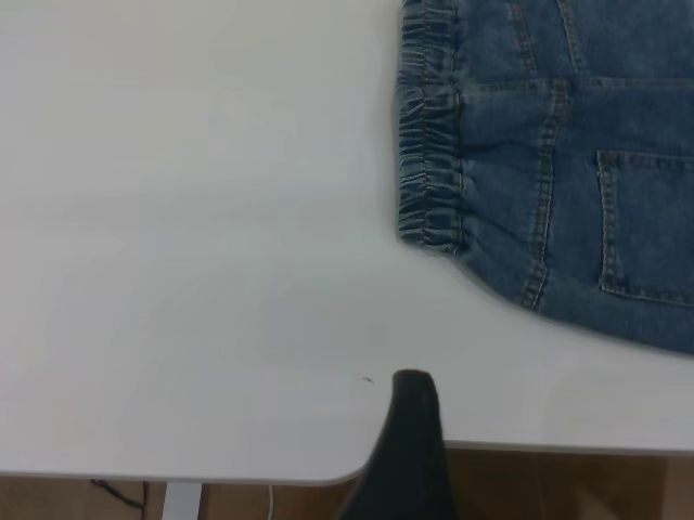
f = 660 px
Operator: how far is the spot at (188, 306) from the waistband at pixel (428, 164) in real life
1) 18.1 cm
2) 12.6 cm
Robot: 1) 18.1 cm
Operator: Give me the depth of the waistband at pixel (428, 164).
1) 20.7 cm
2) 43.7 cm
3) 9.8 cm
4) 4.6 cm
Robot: 2) 43.7 cm
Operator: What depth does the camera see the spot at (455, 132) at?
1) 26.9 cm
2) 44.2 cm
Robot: 2) 44.2 cm
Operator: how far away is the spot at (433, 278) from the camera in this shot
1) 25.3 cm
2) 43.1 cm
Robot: 2) 43.1 cm
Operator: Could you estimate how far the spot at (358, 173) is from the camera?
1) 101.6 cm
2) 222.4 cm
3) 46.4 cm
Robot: 3) 46.4 cm
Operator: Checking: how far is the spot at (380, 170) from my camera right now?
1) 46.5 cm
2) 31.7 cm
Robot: 1) 46.5 cm
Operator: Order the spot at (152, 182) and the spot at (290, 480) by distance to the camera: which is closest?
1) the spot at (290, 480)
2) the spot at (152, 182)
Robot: 1) the spot at (290, 480)
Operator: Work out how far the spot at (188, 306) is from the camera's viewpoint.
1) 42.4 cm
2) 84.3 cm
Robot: 1) 42.4 cm
